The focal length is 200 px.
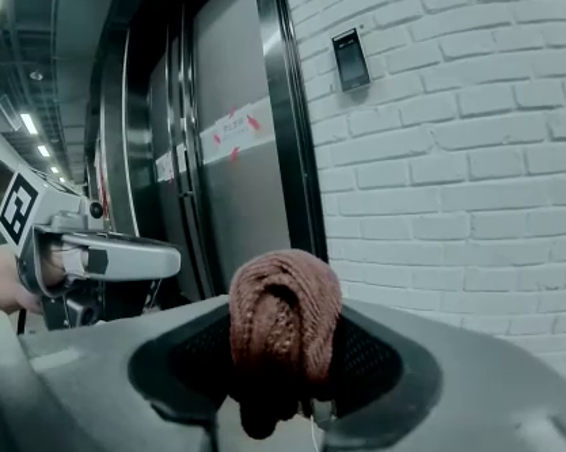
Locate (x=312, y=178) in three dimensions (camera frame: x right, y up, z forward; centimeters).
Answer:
(8.1, 12.7, 53.6)

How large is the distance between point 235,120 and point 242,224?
1.805 feet

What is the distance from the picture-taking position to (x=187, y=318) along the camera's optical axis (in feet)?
0.272

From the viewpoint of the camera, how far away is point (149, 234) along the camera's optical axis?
1906mm

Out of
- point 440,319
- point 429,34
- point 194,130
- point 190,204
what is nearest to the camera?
point 429,34

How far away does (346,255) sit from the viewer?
1.828 feet

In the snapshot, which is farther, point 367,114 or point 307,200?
point 307,200

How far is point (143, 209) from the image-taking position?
72.48 inches

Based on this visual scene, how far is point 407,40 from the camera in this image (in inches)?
11.81

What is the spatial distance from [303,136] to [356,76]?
202mm

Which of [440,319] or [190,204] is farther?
[190,204]

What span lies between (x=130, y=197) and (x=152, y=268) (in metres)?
2.186

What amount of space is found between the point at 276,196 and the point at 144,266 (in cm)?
76.5

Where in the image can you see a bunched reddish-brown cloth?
(281, 322)

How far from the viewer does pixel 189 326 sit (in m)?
0.076

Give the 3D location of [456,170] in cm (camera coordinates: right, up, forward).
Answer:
(36.3, 10.4, 33.9)

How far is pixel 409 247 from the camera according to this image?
0.447m

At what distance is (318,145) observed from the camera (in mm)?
519
